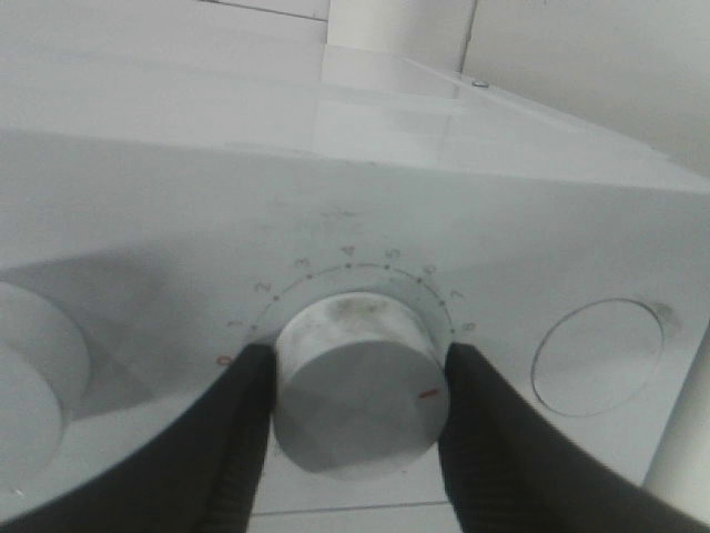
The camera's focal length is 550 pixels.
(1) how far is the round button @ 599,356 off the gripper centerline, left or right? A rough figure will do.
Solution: Right: 58 millimetres
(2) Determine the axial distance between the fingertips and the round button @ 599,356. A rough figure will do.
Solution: 12 millimetres
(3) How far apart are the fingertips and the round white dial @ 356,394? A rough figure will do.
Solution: 16 millimetres
